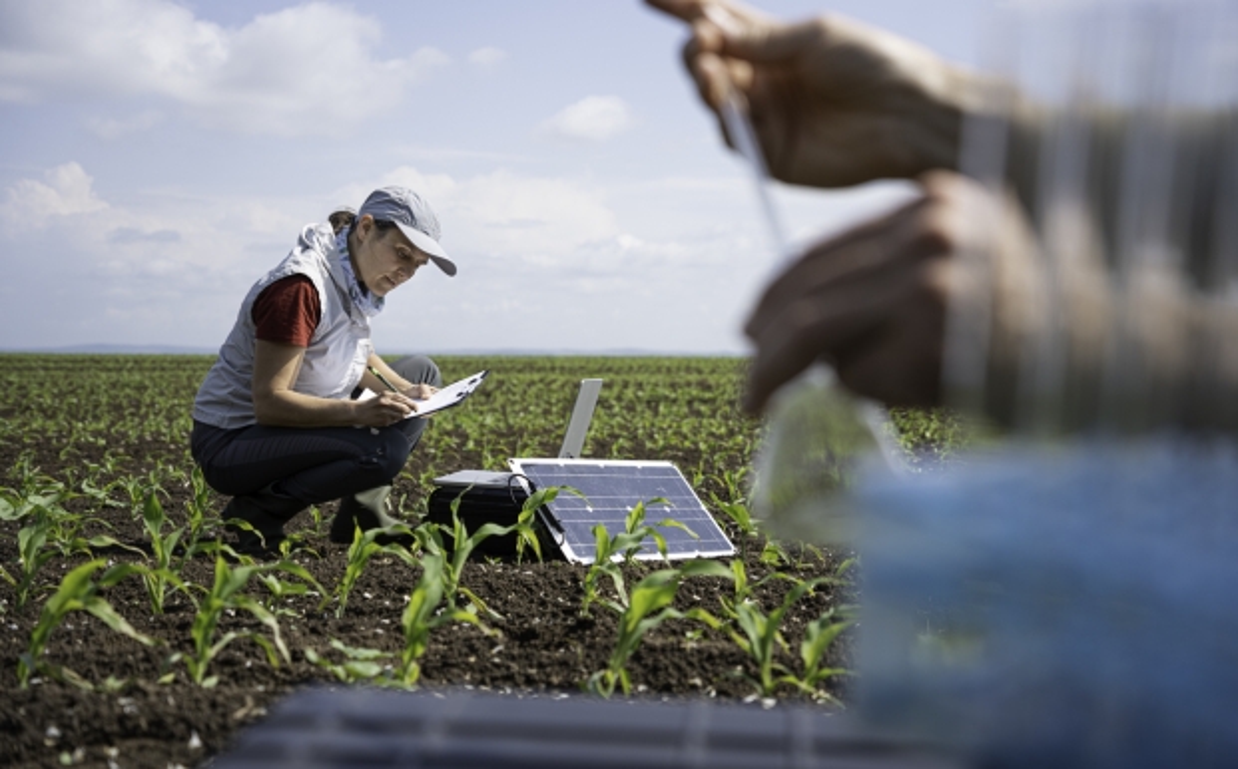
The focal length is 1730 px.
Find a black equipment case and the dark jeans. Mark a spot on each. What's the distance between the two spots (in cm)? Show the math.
Black equipment case: pixel (479, 507), depth ≈ 446.2 cm
Dark jeans: pixel (311, 453), depth ≈ 443.0 cm
Gap in the image plane ≈ 44.8 cm
Depth gap = 446.2 - 443.0 = 3.2 cm
Distance = √(gap in the image plane² + depth gap²) = √(44.8² + 3.2²) = 44.9 cm
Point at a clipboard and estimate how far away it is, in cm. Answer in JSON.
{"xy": [443, 395], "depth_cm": 451.9}
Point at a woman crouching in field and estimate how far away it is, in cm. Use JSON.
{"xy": [315, 379], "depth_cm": 449.5}
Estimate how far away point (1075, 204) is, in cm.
212.2
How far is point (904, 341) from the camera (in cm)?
212.6
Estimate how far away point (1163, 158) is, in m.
2.128
